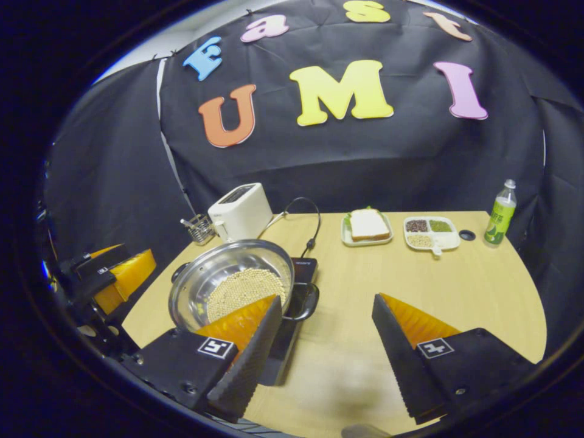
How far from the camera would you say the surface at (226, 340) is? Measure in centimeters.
Approximately 8.1 centimetres
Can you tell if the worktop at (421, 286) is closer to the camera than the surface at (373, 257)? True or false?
True
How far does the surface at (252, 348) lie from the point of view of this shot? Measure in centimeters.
Approximately 7.7 centimetres
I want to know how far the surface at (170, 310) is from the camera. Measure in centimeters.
Approximately 26.9 centimetres
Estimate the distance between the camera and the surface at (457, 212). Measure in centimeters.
Approximately 50.5 centimetres
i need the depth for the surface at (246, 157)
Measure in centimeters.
Approximately 79.8 centimetres
